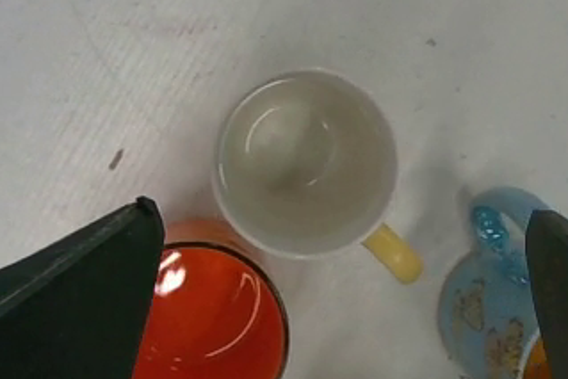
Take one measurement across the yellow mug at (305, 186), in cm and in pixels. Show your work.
Physical size ≈ 7.7 cm
Endpoints: (219, 205), (398, 166)
Size in the image = √((398 - 219)² + (205 - 166)²) = 183 px
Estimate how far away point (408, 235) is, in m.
0.41
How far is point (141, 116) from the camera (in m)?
0.37
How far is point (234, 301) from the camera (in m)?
0.38
